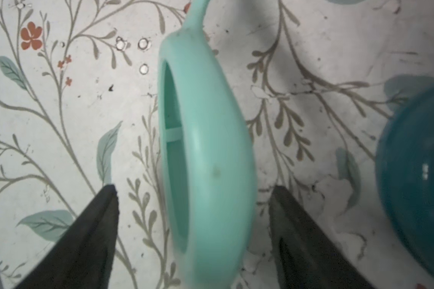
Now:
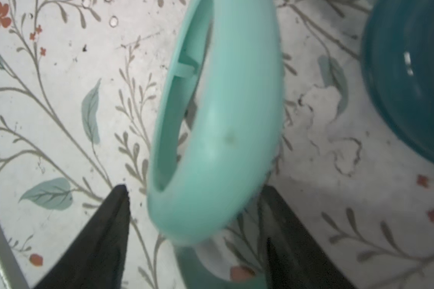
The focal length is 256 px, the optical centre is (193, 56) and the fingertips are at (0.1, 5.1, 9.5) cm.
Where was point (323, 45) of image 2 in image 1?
[342, 138]
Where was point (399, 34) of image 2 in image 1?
[420, 147]
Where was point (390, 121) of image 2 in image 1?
[397, 225]
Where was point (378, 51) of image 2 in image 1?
[395, 157]
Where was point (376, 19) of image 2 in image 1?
[396, 127]
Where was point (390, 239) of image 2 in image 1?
out of view
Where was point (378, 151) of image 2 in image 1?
[382, 252]
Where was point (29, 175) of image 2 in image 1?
[32, 201]
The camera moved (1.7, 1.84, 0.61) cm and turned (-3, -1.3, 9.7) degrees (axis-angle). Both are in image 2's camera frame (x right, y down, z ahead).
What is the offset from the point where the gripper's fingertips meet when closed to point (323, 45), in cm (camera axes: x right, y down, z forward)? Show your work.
Match in image 1: (342, 138)
Lens distortion: small, but non-square pixels can throw off triangulation
Estimated depth ≈ 9.6 cm
Right of the camera = (x - centre x) * depth / focal length = (323 - 193) * 9.6 / 256 = 4.9 cm
Down from the camera = (y - centre y) * depth / focal length = (45 - 56) * 9.6 / 256 = -0.4 cm
From the fingertips = (right, down, depth) - fingertips = (4.9, -0.4, 9.6) - (0.1, 5.1, 9.5) = (4.8, -5.5, 0.1) cm
Is that point where the fingertips would close? no
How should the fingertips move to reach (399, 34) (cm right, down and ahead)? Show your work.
Match in image 1: (420, 147)
Lens distortion: small, but non-square pixels can throw off triangulation
Estimated depth ≈ 7.6 cm
Right of the camera = (x - centre x) * depth / focal length = (399 - 193) * 7.6 / 256 = 6.1 cm
Down from the camera = (y - centre y) * depth / focal length = (34 - 56) * 7.6 / 256 = -0.7 cm
From the fingertips = (right, down, depth) - fingertips = (6.1, -0.7, 7.6) - (0.1, 5.1, 9.5) = (6.0, -5.8, -1.9) cm
Is that point where the fingertips would close? no
